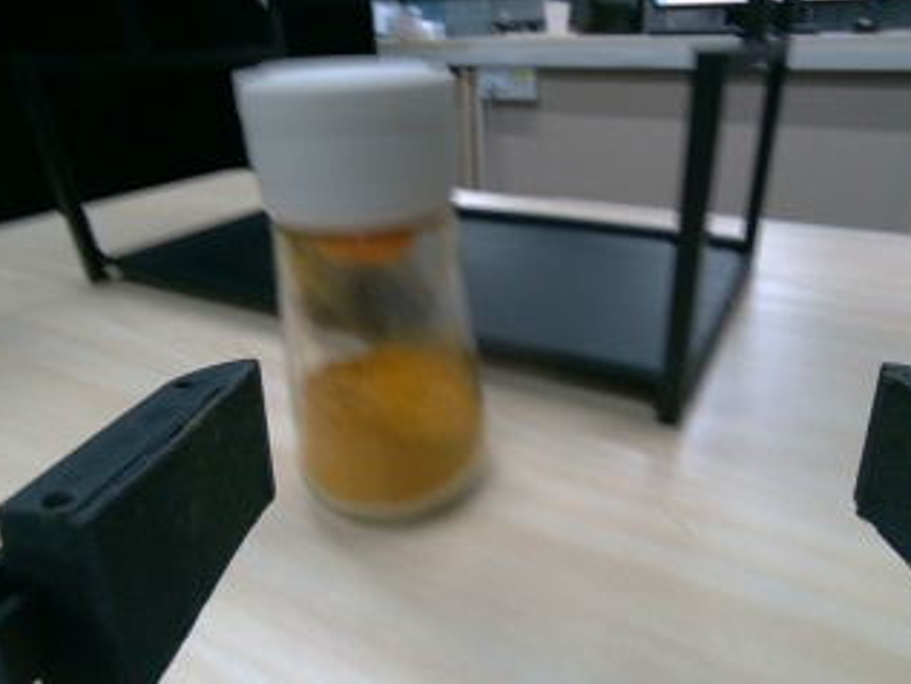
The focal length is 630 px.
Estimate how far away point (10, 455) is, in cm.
22.8
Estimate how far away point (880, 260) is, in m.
0.410
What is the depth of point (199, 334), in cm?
32.0
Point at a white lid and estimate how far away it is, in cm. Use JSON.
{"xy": [349, 116], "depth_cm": 13.5}
